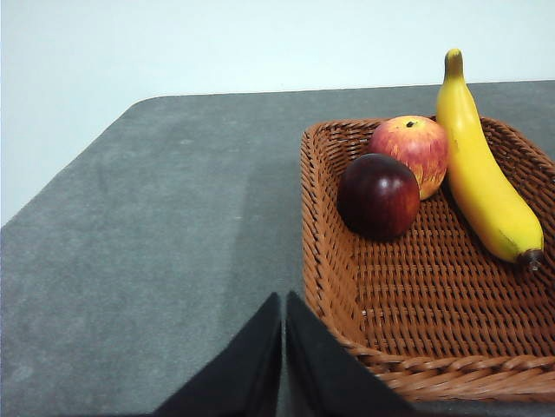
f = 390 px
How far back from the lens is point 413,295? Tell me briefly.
Approximately 10.6 inches.

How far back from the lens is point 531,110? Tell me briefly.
Approximately 22.2 inches.

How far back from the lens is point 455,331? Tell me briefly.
Approximately 9.6 inches.

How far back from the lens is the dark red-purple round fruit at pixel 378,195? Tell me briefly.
Approximately 11.4 inches.

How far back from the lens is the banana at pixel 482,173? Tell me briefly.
Approximately 12.6 inches.

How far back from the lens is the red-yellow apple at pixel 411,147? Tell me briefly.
Approximately 12.8 inches.

